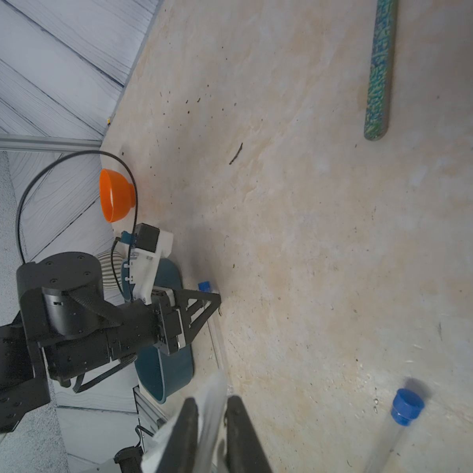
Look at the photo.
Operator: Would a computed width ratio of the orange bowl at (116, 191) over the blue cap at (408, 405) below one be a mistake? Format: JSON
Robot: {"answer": "yes"}
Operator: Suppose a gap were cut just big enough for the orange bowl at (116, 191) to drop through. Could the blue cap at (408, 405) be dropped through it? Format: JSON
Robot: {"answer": "yes"}
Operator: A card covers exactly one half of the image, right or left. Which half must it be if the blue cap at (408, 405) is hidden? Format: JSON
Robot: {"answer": "right"}
